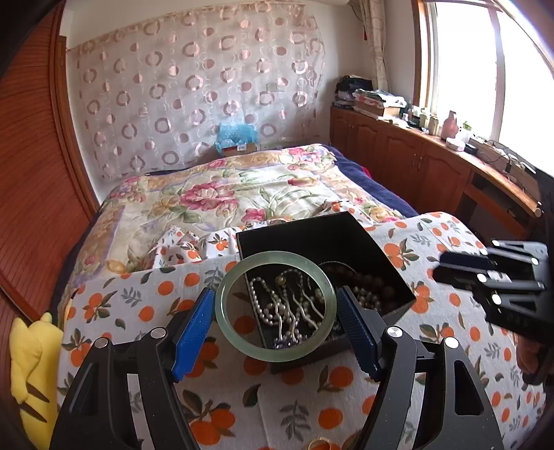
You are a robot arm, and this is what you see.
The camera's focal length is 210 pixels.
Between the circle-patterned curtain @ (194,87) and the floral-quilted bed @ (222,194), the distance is 120.7cm.
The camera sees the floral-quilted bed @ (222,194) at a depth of 94.5cm.
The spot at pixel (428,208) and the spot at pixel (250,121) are 162.9cm apart.
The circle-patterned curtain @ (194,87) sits 136.1cm from the camera.
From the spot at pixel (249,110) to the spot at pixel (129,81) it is 114.3cm.
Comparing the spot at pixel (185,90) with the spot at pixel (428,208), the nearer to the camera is the spot at pixel (428,208).
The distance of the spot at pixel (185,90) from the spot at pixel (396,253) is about 188.5cm.
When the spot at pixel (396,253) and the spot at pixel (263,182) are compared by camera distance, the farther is the spot at pixel (263,182).
